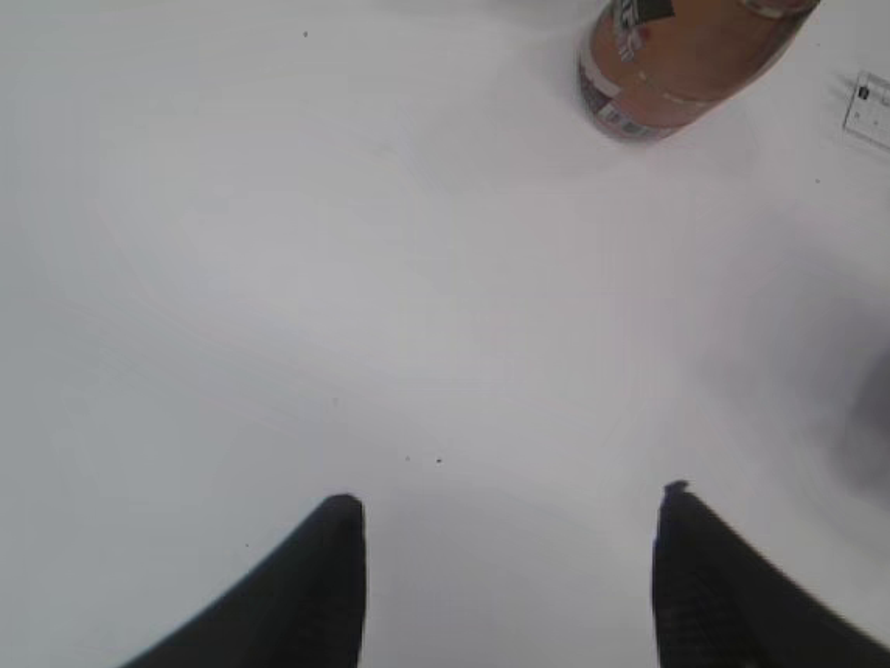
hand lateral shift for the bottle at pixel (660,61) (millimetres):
right by 52
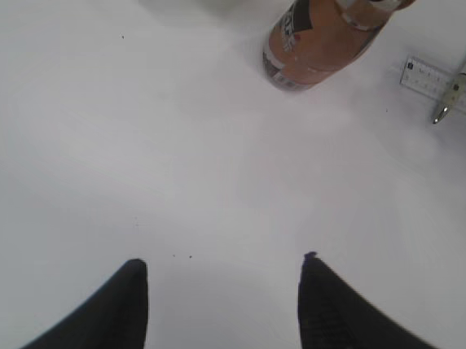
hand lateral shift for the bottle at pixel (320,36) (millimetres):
right by 60
